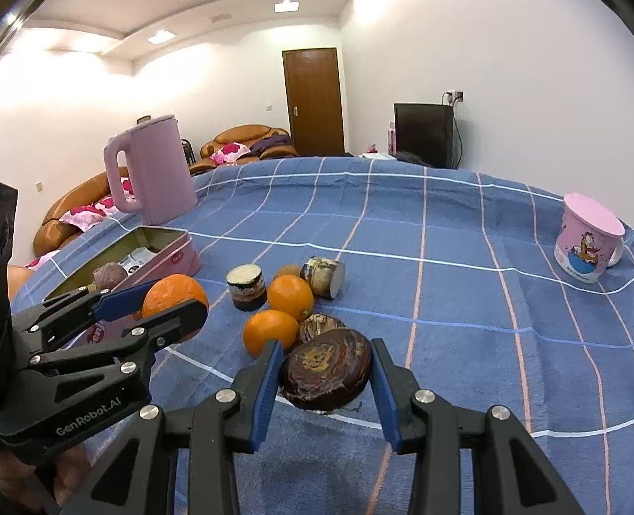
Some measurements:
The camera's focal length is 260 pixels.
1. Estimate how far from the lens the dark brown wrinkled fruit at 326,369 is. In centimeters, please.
It's 9.5 cm away.
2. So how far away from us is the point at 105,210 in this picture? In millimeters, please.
Roughly 1906 mm from the viewpoint.
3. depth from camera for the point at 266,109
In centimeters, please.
It's roughly 375.0 cm from the lens.
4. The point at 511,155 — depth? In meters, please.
It's roughly 0.968 m from the lens.
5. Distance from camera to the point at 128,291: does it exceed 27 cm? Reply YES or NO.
NO.
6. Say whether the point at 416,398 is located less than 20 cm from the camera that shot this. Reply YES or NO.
YES.
